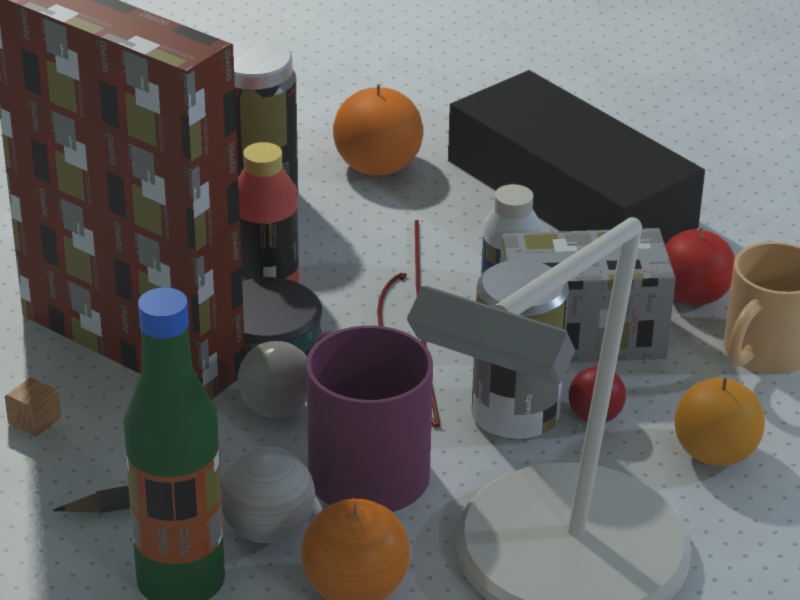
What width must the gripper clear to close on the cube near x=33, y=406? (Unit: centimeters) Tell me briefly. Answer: Looks like 4 cm.
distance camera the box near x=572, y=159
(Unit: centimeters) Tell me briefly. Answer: 176 cm from the camera.
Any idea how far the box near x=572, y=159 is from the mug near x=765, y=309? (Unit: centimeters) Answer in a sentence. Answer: I'd say 25 cm.
